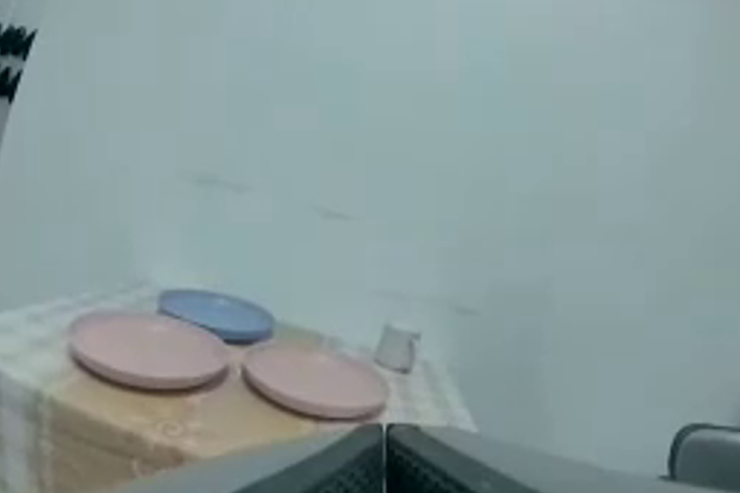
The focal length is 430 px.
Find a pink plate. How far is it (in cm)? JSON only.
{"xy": [311, 381], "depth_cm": 67.6}
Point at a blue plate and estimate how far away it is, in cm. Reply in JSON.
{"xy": [233, 317], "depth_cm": 90.9}
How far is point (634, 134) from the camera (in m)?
1.056
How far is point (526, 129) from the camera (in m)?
1.050
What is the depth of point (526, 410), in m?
1.026
